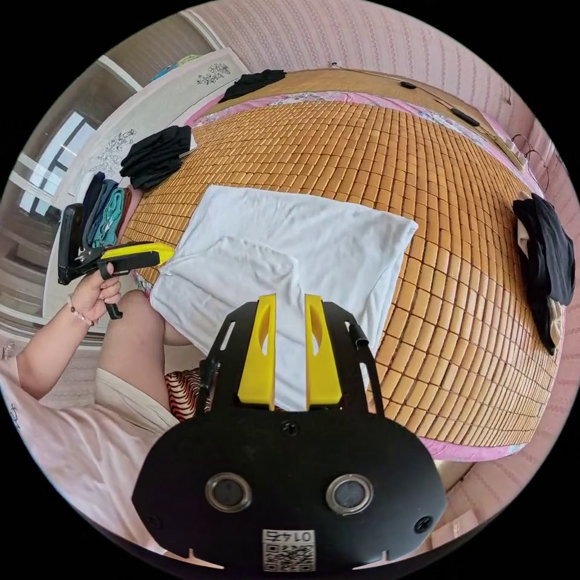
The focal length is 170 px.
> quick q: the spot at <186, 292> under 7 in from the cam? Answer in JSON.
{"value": false}
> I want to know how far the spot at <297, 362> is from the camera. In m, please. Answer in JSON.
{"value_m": 0.226}
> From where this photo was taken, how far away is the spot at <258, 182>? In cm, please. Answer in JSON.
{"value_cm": 32.7}
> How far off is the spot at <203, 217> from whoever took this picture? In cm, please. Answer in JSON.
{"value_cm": 33.4}
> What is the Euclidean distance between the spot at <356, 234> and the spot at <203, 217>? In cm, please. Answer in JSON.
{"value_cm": 32.9}
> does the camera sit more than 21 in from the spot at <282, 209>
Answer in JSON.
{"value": false}
